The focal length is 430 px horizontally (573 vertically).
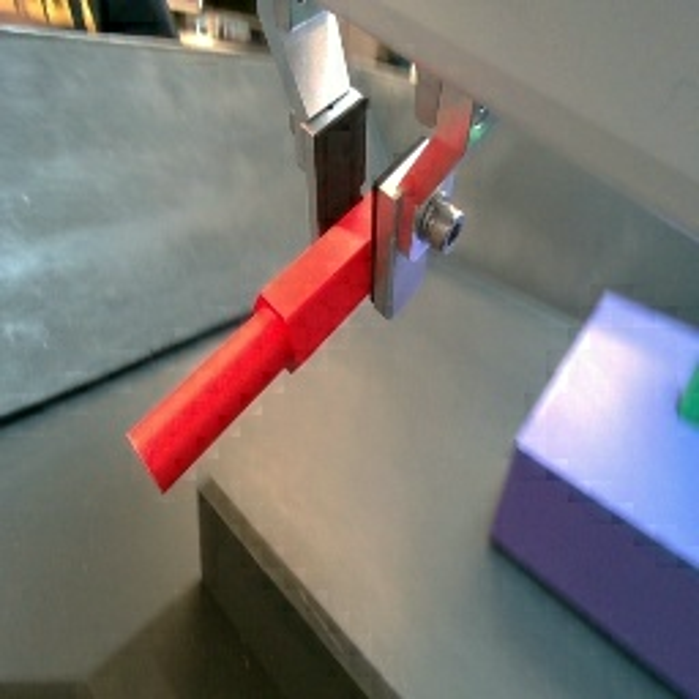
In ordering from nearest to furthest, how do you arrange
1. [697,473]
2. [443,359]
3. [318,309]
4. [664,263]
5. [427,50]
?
[427,50] < [318,309] < [697,473] < [443,359] < [664,263]

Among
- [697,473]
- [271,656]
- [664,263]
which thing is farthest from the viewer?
[664,263]

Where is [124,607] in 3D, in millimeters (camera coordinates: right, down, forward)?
(-96, 86, 186)

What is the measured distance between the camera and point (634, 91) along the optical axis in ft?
0.164

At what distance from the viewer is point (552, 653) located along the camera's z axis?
0.197 m

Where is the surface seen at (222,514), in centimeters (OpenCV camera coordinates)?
(-4.6, 4.8, 16.5)

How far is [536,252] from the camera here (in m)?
0.475

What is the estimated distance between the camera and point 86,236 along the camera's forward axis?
0.300 metres

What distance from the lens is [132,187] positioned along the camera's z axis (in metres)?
0.333

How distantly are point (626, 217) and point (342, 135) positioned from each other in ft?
1.352

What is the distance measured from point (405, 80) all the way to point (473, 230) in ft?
0.566

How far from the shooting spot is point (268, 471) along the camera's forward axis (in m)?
0.254

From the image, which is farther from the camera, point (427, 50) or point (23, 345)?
point (23, 345)

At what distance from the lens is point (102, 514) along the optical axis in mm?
218

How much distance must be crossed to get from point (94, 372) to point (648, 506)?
320 mm

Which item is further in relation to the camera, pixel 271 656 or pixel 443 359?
pixel 443 359

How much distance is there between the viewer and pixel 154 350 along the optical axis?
0.311 meters

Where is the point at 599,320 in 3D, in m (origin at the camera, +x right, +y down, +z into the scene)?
(0.201, -0.017, 0.331)

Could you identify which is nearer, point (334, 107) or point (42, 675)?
point (334, 107)

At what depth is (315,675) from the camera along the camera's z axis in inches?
5.67

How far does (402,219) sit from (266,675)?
5.66 inches

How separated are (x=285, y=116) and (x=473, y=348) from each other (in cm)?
27.7

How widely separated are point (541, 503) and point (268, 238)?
0.958 ft
